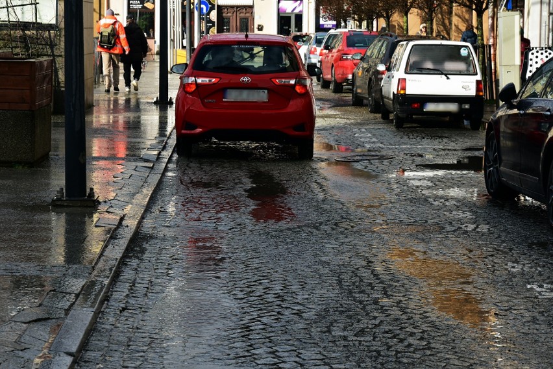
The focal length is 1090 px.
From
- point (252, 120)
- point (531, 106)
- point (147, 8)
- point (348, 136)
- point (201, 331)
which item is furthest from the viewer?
point (147, 8)

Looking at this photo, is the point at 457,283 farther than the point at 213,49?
No

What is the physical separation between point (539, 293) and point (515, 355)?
1.42 metres

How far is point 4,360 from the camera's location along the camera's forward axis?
5.04 m

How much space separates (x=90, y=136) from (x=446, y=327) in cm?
1078

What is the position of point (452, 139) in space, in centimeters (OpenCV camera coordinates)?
(284, -73, 1762)

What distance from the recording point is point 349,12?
53.3 m

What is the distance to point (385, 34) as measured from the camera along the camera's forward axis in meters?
24.5

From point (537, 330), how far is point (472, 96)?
44.7 feet

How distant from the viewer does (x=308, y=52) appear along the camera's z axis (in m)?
41.3

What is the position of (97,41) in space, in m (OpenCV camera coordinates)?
(-4.78, -3.83, 29.28)

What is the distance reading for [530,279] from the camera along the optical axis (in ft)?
23.5

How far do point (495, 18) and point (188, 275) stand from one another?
26.2 meters

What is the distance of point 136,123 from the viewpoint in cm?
1848

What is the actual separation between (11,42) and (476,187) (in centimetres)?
898

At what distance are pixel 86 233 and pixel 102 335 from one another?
105 inches

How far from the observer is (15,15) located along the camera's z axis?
16.8 metres

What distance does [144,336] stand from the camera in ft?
18.8

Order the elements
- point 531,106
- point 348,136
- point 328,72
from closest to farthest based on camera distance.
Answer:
point 531,106 → point 348,136 → point 328,72

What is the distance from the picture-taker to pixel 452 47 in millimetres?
19609

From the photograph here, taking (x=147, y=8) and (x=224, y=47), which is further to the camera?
(x=147, y=8)

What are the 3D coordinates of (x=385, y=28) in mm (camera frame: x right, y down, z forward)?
(3502, -5007, 35250)
